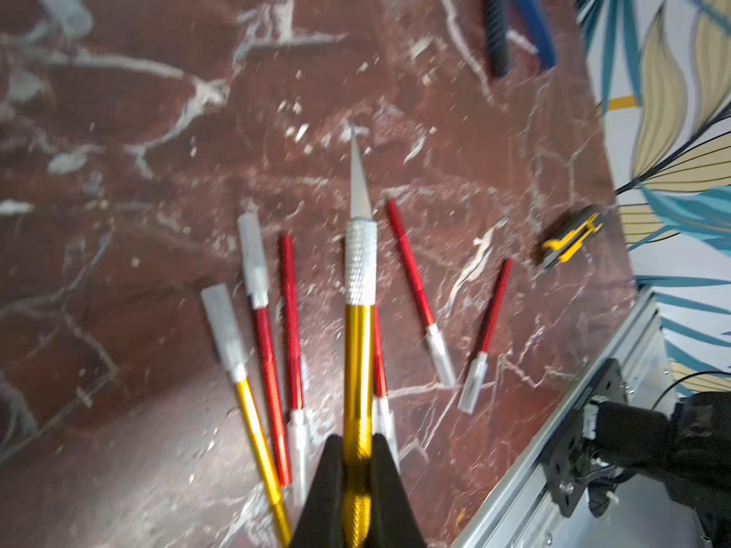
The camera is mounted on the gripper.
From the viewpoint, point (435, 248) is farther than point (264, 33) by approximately 0.071 m.
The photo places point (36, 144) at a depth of 0.125 m.
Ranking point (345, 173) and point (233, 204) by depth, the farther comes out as point (345, 173).
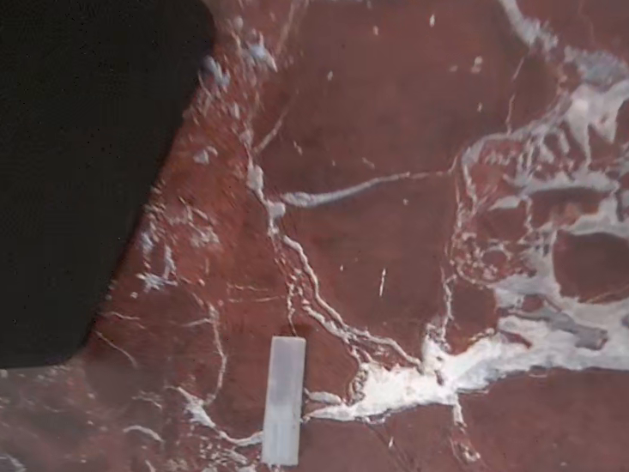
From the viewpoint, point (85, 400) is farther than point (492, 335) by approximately 0.051 m.
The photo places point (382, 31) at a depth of 0.211 m.
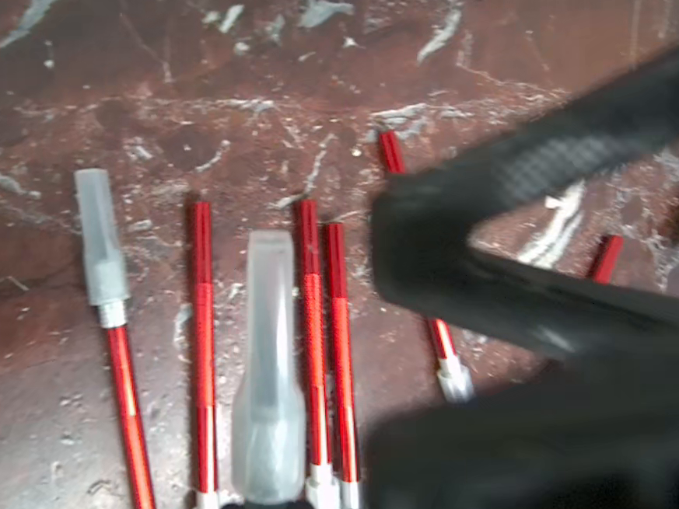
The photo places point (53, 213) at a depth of 0.155 m.
